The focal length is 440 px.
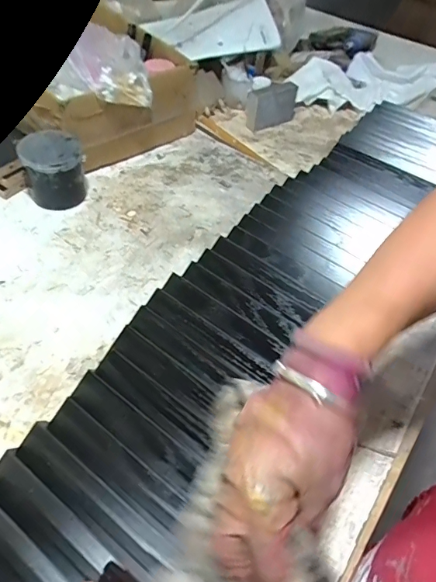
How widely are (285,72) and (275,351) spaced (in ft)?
2.705

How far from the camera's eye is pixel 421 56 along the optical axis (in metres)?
1.109

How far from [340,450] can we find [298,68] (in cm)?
100.5

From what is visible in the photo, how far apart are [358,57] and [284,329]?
90.9 cm

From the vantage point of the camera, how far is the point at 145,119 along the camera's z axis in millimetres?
702

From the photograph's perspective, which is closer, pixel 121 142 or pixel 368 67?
pixel 121 142

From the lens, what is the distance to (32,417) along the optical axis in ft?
1.415

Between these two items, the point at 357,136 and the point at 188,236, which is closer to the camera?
the point at 188,236

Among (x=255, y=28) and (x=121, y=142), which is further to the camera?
(x=255, y=28)

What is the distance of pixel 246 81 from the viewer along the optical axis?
92.2cm

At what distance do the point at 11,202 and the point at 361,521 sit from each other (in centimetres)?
60.4

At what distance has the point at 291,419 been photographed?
0.840ft

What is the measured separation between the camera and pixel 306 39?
1.177m

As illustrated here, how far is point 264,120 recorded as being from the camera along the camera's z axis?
904 millimetres

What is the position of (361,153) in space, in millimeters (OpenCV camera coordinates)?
(236, -226, 718)

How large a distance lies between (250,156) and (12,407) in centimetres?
57.7

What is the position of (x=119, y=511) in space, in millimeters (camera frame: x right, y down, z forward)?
(-75, 168, 333)

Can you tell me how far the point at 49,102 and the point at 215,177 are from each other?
10.80 inches

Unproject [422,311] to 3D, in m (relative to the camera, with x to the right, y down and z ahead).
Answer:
(0.131, 0.013, 0.281)

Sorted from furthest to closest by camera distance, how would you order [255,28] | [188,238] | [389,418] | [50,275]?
1. [255,28]
2. [188,238]
3. [50,275]
4. [389,418]

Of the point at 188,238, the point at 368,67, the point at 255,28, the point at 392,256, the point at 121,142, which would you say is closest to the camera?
the point at 392,256

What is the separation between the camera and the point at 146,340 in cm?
43.0

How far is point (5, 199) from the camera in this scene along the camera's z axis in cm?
64.6
